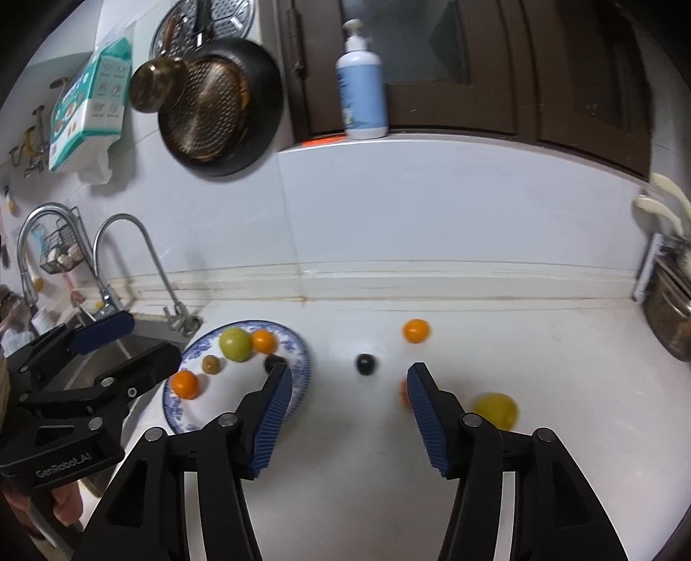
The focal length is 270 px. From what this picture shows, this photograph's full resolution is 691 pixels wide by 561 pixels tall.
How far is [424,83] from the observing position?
0.292m

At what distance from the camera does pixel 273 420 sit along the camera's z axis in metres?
0.087

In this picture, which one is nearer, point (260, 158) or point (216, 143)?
point (216, 143)

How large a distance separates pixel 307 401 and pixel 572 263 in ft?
1.585

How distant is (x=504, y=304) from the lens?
0.387 metres

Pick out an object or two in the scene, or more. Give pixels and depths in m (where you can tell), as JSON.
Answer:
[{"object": "green fruit", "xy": [235, 342], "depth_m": 0.329}, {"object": "dark fruit", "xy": [271, 362]}, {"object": "plate", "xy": [302, 345], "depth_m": 0.348}]

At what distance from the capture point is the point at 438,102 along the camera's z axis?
1.005 feet

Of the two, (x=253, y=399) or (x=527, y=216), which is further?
(x=527, y=216)

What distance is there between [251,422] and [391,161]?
13.33 inches

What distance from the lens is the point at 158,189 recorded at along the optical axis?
373mm

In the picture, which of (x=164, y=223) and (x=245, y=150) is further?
(x=164, y=223)

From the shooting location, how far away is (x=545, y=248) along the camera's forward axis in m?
0.345

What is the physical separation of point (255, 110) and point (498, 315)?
0.453 meters

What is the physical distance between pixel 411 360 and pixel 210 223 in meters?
0.393

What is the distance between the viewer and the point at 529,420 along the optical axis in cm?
22.3

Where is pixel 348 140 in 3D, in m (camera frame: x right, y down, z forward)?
(-0.002, -0.217, 0.322)

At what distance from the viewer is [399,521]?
167 millimetres

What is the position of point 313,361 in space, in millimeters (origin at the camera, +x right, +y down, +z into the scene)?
(-47, 84, 340)
